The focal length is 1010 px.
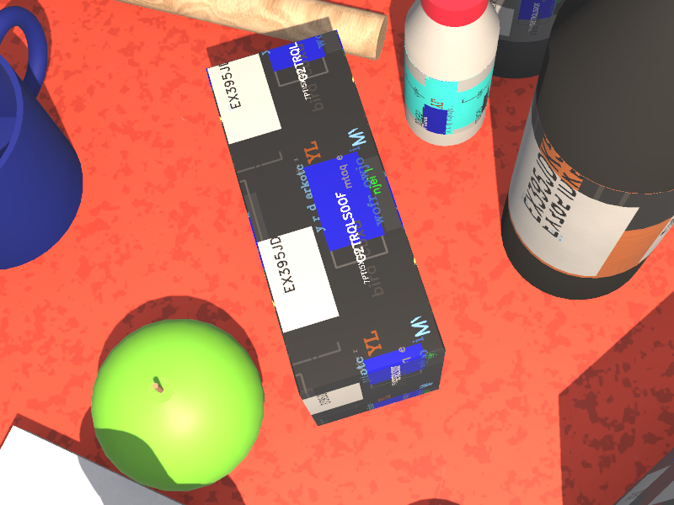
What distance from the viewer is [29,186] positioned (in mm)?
484

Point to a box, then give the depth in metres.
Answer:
(327, 230), 0.433 metres

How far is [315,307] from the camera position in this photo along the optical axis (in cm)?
42.3

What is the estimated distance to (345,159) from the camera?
44.3 centimetres

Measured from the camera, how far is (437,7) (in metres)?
0.427

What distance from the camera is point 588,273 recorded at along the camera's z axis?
1.536 feet

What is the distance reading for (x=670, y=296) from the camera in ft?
1.671

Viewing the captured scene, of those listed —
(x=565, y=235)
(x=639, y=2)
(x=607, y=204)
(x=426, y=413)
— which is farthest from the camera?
(x=426, y=413)

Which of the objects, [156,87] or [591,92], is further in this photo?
[156,87]

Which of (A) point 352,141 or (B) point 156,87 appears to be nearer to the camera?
(A) point 352,141

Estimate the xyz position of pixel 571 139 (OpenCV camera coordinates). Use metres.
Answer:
(0.083, -0.040, 0.357)

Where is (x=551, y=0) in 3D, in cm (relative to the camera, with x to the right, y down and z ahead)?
(10.2, -12.0, 47.8)

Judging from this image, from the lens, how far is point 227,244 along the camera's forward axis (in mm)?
533

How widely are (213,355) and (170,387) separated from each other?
0.024 meters

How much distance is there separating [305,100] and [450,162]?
11.6cm

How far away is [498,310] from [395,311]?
10.9 cm

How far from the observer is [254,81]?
457 mm

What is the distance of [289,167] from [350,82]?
49mm
